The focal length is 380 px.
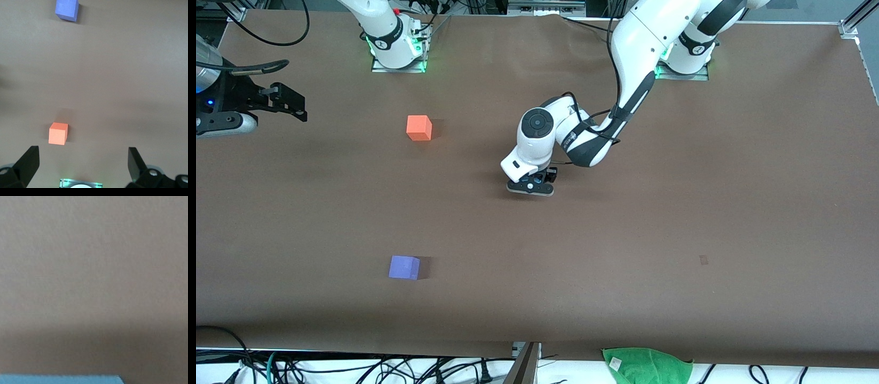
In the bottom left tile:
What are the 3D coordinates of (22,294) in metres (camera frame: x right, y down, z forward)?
(-0.034, 0.002, 0.175)

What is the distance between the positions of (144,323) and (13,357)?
6.5 cm

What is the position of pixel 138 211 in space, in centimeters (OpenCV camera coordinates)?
(2.1, -3.6, 17.9)

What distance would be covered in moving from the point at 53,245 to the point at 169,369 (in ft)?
0.270

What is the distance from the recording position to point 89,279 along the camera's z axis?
0.585 feet

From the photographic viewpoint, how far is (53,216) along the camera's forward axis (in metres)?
0.175

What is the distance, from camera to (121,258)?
7.07 inches

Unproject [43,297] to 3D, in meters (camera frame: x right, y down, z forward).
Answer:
(-0.024, 0.004, 0.176)

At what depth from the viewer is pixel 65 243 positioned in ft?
0.578

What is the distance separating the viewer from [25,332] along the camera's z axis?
17.6 centimetres

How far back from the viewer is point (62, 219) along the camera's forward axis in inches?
6.92

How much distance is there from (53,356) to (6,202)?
0.243 feet

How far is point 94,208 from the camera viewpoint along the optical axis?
17.7 cm

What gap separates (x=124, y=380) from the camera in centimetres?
18.2

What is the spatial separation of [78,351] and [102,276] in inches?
1.47

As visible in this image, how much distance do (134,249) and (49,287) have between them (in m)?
0.044

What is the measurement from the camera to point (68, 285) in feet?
0.581
